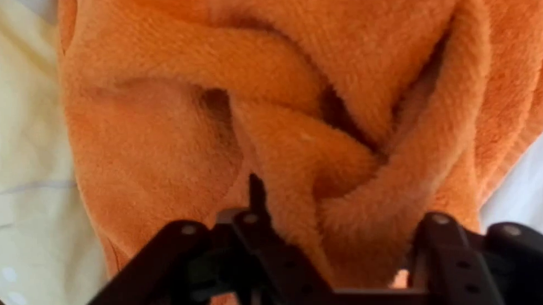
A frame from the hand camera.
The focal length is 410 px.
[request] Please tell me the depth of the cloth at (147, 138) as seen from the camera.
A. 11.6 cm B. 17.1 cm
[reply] B. 17.1 cm
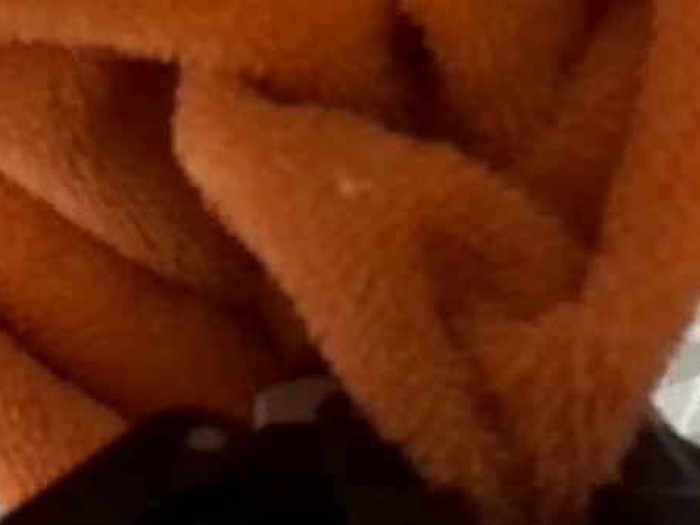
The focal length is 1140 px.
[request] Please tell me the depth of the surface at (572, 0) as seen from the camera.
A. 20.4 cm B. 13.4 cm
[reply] B. 13.4 cm
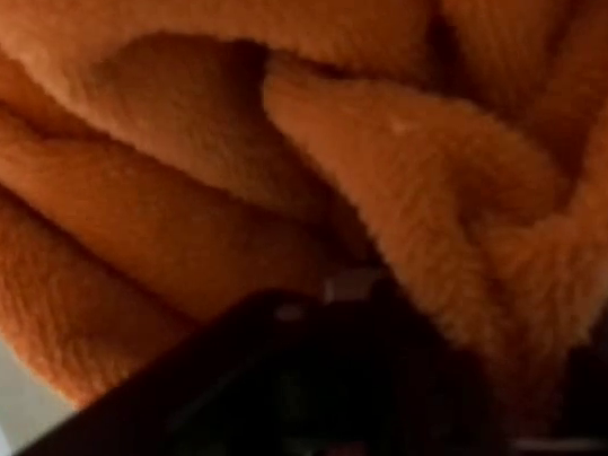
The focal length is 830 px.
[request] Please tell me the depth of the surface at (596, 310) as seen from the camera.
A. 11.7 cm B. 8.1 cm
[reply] A. 11.7 cm
